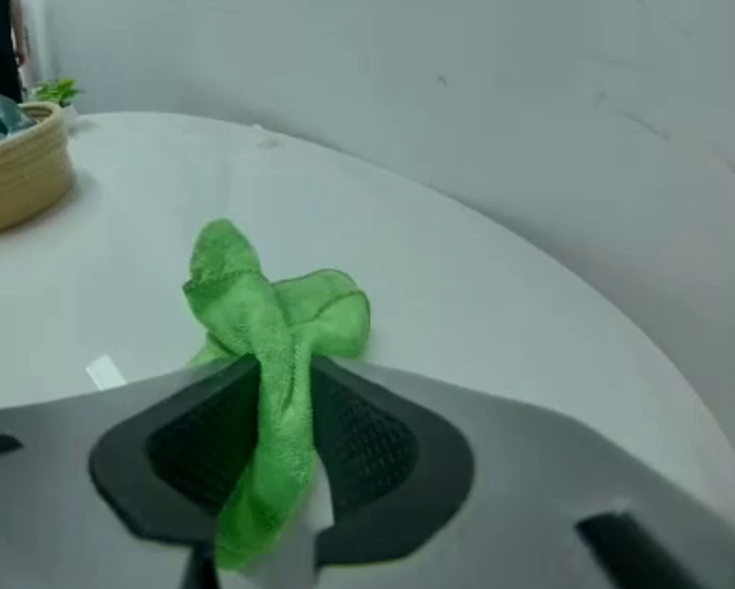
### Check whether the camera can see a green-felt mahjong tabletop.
no

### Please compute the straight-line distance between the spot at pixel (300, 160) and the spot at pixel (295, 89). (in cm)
12.1

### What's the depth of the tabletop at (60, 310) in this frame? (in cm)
11.2

